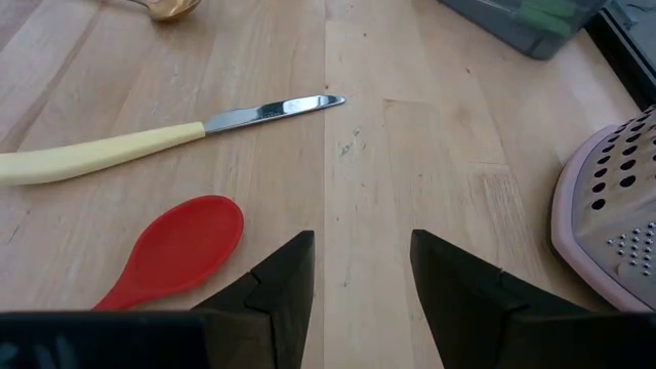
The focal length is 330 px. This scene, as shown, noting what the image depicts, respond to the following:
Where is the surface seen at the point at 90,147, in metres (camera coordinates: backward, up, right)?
(-0.193, 0.023, -0.142)

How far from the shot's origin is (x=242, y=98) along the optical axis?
0.24 m

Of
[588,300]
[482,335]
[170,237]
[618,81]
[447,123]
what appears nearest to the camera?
[482,335]

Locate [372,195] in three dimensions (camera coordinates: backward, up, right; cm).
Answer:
(-21.7, -0.6, 2.7)

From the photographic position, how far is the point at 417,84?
0.28 m

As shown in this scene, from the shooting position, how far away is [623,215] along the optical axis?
17.0 centimetres

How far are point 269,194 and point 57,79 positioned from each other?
0.17m

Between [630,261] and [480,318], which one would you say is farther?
[630,261]

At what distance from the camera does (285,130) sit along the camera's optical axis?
9.26 inches

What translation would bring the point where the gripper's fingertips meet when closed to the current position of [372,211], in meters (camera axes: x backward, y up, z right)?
(-0.102, 0.003, 0.015)

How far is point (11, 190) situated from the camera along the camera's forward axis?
7.24 inches

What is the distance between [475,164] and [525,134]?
6.5 cm

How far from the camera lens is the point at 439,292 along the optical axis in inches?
3.29

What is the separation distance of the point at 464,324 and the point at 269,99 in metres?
0.21

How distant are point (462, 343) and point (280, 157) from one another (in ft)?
0.56

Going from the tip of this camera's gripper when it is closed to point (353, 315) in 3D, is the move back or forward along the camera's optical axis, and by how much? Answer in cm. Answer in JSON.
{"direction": "forward", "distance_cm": 6.7}

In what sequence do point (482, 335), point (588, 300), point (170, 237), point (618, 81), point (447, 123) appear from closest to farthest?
point (482, 335) → point (170, 237) → point (588, 300) → point (447, 123) → point (618, 81)

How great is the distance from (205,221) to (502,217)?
7.44 inches

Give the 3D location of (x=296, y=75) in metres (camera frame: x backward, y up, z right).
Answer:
(-0.267, 0.090, -0.028)

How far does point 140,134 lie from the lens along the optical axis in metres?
0.20

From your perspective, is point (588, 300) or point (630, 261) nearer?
point (630, 261)

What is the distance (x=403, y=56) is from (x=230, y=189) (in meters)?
0.20

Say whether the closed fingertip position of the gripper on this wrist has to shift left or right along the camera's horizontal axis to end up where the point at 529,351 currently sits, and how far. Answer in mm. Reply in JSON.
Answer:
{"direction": "right", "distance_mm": 21}

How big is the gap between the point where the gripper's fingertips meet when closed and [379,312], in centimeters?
8.7

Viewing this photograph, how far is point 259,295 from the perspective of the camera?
6.3 cm

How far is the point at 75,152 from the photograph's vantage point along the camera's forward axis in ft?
0.62

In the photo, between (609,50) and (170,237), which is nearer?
(170,237)
